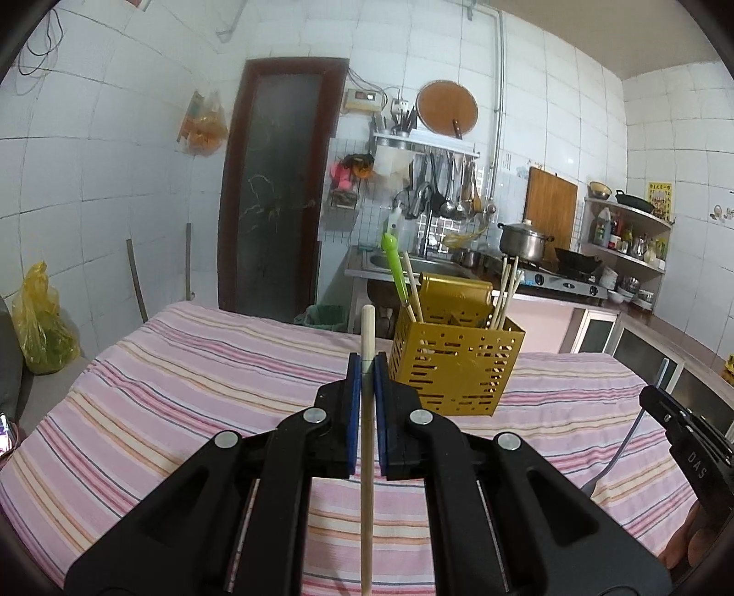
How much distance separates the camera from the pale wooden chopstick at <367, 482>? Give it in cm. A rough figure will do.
10 centimetres.

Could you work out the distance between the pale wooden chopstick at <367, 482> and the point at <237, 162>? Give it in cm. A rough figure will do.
176 centimetres.

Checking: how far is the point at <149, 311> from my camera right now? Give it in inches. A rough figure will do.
48 inches.

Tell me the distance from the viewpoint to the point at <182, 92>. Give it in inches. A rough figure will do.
41 inches.

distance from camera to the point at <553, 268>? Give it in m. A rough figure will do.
1.38 metres.

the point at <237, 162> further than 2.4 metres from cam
No.

